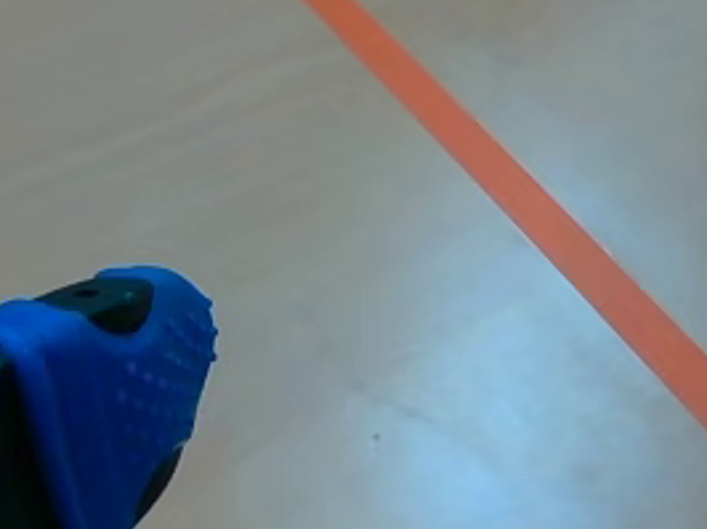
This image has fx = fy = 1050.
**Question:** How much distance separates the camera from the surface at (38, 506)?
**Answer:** 9.7 centimetres

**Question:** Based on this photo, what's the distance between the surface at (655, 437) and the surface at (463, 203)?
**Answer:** 12.3 centimetres

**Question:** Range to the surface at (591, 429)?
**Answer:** 33.8 centimetres

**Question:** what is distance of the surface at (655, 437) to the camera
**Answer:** 33.3 centimetres

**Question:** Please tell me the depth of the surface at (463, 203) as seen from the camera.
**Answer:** 40.7 centimetres

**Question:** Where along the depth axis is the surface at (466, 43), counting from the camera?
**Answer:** 46.7 centimetres

